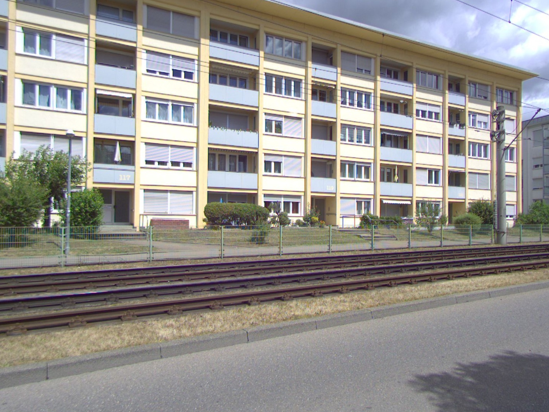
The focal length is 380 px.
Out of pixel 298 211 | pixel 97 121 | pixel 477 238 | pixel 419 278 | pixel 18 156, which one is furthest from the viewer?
pixel 298 211

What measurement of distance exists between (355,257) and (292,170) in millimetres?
14271

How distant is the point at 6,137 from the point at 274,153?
15.4 m

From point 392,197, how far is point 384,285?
73.6 ft

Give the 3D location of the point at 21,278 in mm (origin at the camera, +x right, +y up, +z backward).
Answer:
(-6137, -1692, -8766)

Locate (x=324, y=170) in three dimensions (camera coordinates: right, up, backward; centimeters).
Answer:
(377, 259, -2868)

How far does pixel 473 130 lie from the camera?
35.2 metres

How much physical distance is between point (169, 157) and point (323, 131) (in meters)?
12.1

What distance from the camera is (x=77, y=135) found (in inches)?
792

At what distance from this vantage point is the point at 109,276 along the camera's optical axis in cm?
951

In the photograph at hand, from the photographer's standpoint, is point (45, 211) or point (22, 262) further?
point (45, 211)

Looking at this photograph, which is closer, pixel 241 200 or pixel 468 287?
pixel 468 287

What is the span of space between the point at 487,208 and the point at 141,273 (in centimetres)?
2615

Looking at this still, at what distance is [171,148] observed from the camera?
73.9 feet

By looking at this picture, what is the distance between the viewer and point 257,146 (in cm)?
2479

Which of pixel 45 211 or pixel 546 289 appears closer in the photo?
pixel 546 289

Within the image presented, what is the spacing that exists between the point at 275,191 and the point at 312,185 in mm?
2908

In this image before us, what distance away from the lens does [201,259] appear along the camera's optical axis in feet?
40.7

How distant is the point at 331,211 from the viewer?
2785cm

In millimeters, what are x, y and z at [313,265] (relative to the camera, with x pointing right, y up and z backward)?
(1210, -1797, -11834)

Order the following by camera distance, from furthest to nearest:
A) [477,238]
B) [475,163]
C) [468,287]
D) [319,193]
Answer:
[475,163] > [319,193] > [477,238] > [468,287]

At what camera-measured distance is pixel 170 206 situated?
73.4ft

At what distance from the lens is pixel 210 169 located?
23.3 metres
